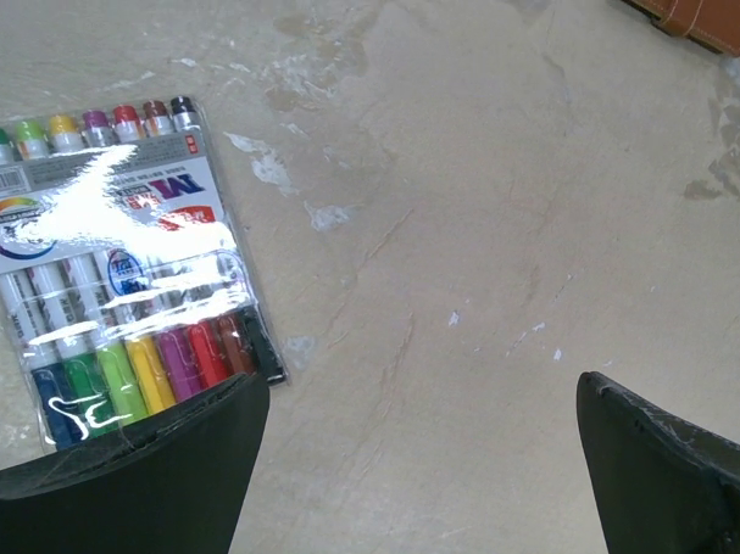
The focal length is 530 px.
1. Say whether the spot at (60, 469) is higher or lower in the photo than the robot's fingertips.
lower
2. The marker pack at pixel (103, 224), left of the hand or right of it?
left
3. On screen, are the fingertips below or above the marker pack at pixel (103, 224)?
below
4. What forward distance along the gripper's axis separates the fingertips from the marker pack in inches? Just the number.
3.6
